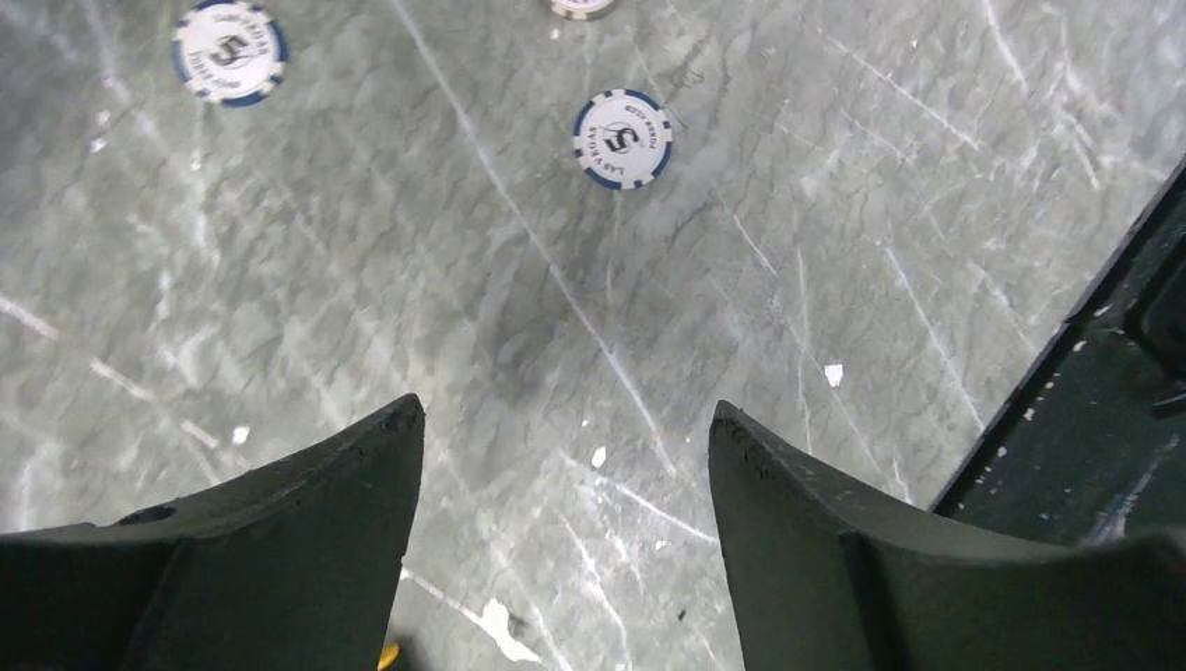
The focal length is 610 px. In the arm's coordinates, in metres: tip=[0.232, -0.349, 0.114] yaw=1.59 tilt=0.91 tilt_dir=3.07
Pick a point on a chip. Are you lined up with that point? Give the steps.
Chip: pixel (228, 38)
Going straight down, the gripper lands at: (551, 385)
Offset right in the image ~ -0.124 m
Offset up in the image ~ 0.132 m
Image right, in the arm's axes = (cos(yaw), sin(yaw)) = (cos(1.59), sin(1.59)) = (-0.019, 1.000)
Image up, in the arm's axes = (-sin(yaw), cos(yaw)) = (-1.000, -0.019)
Move = offset right * image right + offset up * image up = -0.124 * (-0.019, 1.000) + 0.132 * (-1.000, -0.019) = (-0.130, -0.127) m
Target = tip + move = (0.232, -0.349) + (-0.130, -0.127) = (0.102, -0.476) m
Distance to move = sqrt((-0.130)**2 + (-0.127)**2) = 0.182 m
Lined up (within 0.02 m)? 0.182 >= 0.02, so no
